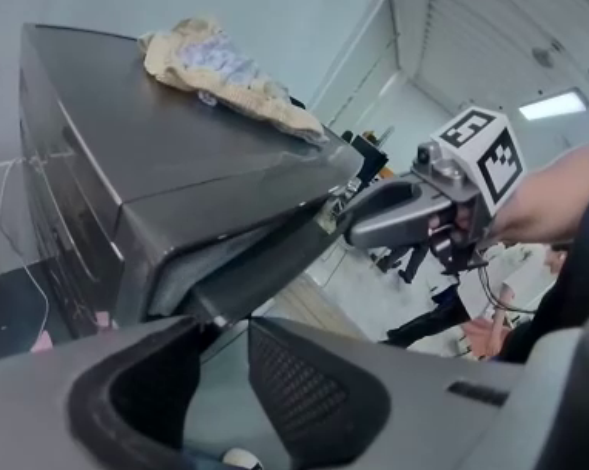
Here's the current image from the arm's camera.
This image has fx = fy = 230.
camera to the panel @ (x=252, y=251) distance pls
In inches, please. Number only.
5.4
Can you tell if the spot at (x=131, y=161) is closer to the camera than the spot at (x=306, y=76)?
Yes.
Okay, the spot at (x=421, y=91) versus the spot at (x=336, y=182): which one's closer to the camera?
spot at (x=336, y=182)
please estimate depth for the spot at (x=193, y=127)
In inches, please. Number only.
6.6
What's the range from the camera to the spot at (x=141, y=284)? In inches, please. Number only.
3.8
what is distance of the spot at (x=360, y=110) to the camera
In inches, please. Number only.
170.2
